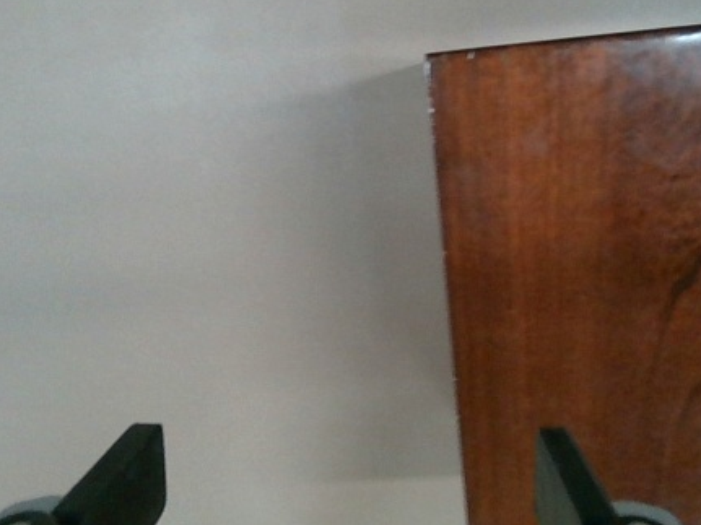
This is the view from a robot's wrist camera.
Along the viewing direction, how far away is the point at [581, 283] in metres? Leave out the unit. 0.358
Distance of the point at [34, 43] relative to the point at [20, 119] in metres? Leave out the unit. 0.073
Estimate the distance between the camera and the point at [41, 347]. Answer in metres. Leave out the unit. 0.668
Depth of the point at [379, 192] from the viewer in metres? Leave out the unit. 0.573
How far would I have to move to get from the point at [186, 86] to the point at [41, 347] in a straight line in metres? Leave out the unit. 0.312
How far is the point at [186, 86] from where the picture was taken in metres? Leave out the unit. 0.570
